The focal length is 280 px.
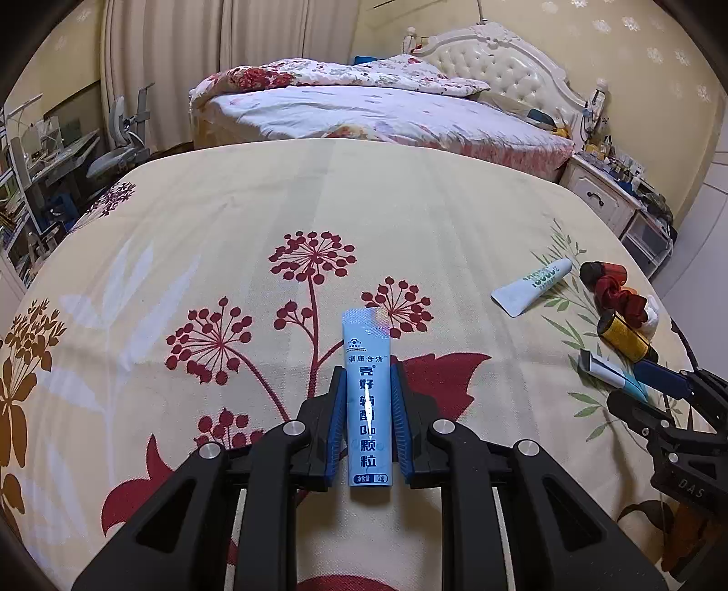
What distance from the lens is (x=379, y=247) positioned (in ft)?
0.636

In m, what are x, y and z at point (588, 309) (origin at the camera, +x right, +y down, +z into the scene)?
(0.187, 0.004, 0.183)

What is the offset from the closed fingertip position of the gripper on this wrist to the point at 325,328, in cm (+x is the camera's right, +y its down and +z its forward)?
(-2.2, -2.3, 1.5)

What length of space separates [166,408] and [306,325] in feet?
0.287

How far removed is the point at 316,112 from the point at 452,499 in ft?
2.190

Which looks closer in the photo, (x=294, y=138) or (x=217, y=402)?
(x=217, y=402)

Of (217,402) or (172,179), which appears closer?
(217,402)

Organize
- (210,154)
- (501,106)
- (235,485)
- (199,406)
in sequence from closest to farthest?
(235,485) < (199,406) < (210,154) < (501,106)

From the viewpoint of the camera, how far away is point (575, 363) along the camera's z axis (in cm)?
14.7

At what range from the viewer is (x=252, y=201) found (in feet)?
0.721

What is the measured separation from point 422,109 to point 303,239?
751 millimetres

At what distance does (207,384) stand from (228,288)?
6.3 cm

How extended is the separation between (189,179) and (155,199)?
4.8 cm

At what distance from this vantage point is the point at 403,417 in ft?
0.289

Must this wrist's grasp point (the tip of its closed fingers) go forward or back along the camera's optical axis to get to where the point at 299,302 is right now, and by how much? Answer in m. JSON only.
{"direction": "forward", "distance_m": 0.024}

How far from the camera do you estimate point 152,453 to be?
3.45 inches

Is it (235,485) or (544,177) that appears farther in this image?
(544,177)

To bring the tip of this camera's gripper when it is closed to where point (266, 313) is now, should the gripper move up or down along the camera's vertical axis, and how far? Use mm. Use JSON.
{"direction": "up", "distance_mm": 30}

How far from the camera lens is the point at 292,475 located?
0.208 ft

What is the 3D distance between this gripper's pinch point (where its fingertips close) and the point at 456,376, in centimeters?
4.6

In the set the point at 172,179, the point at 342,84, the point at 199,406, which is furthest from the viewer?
the point at 342,84

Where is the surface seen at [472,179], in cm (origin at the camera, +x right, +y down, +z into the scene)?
(12.9, -15.5, 30.3)

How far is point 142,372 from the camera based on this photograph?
11.1 cm

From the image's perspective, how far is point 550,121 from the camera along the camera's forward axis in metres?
1.246

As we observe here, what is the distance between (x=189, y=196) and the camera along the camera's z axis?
0.224 metres

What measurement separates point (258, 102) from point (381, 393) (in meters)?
0.893

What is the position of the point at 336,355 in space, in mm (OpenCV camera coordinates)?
(-16, 25, 136)
